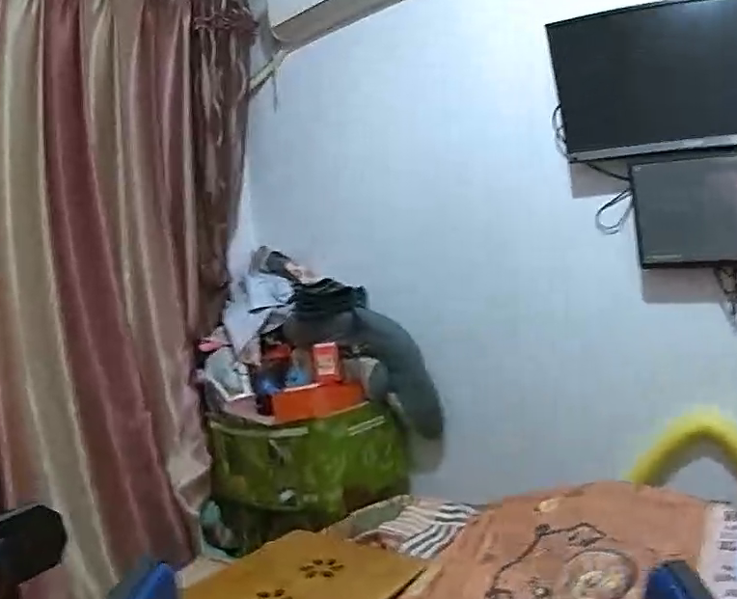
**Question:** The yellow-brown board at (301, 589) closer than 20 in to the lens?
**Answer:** no

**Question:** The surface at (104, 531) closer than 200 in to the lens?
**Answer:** yes

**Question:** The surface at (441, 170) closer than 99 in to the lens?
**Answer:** yes

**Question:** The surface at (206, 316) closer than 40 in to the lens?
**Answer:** no

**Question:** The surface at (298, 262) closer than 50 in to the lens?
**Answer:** no

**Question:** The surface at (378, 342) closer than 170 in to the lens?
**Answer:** yes

